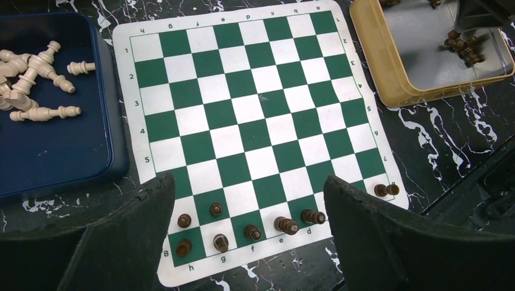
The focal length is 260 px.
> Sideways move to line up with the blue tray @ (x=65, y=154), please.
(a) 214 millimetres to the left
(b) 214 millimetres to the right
(a)
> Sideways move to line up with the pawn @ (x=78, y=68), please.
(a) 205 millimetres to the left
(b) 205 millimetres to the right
(a)
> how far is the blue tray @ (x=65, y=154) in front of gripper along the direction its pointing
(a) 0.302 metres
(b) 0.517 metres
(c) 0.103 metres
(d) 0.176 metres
(c)
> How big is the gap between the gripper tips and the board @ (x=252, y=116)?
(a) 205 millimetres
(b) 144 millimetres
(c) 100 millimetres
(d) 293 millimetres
(a)
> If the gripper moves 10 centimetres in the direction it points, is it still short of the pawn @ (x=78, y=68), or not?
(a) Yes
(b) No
(a)
